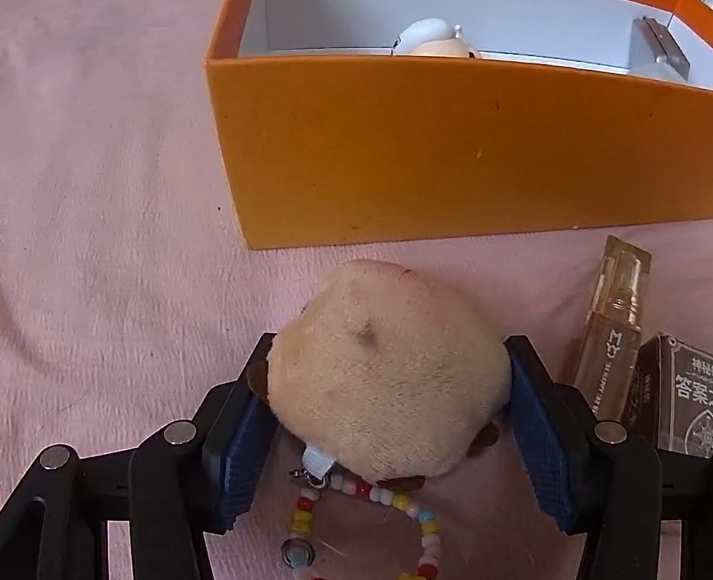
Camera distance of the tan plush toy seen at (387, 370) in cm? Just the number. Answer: 9.1
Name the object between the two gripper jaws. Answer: It is a beige plush toy.
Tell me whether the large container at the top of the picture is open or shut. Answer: It is open at the top.
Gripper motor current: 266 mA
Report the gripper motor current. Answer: The gripper motor current is 266 mA.
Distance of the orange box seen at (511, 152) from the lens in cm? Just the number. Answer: 10.9
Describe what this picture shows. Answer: A black and blue gripper is around a beige plush toy with a colourful beaded strap on a pink cloth, with an open orange box behind it and a small bottle and a dark printed box to the right.
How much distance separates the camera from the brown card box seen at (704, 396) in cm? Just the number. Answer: 9.9
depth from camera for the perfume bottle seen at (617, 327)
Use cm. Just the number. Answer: 11.1
